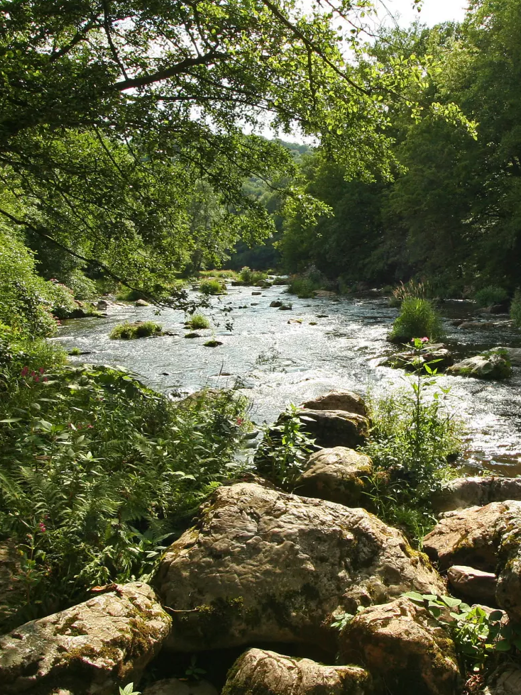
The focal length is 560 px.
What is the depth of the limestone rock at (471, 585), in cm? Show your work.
Edge pixels: (447, 581), (496, 581)
Physical size ≈ 30.6 cm
Size in pixels = 496 - 447 = 49 px
Distance = focal length * physical size / size in pixels = 560 * 30.6 / 49 = 349.7 cm
